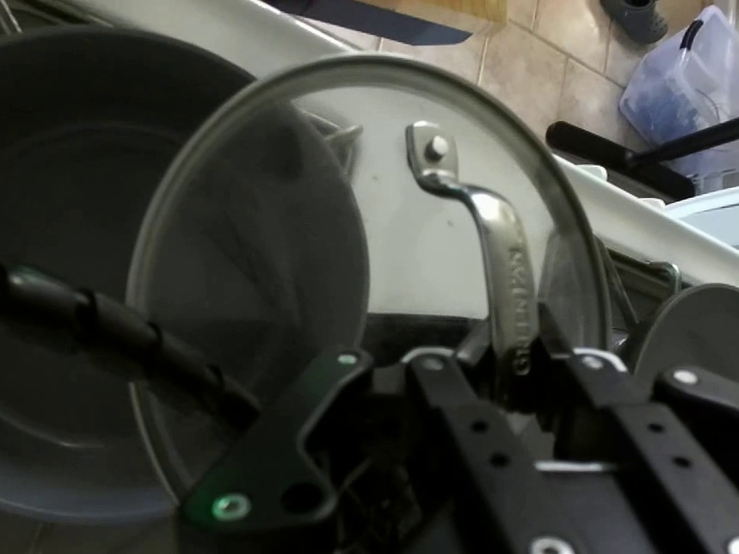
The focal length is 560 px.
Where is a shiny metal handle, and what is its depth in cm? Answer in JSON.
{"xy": [431, 148], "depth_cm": 18.6}
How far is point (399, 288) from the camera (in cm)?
19.4
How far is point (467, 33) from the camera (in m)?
0.598
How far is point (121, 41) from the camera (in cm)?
19.1
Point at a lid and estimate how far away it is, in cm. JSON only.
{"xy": [326, 237], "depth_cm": 18.6}
